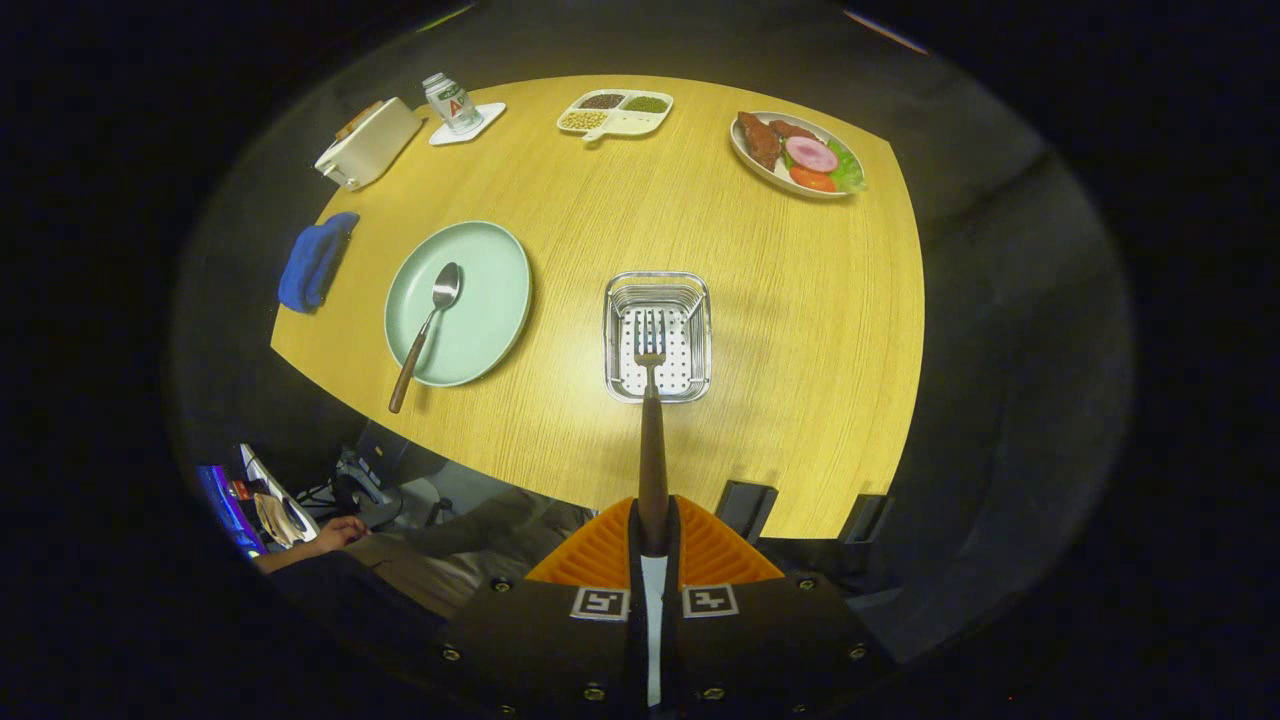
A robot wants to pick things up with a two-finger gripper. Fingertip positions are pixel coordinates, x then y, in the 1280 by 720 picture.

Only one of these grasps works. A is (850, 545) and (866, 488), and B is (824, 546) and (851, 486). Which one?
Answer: A

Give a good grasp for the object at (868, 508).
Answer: [[856, 545], [884, 488]]

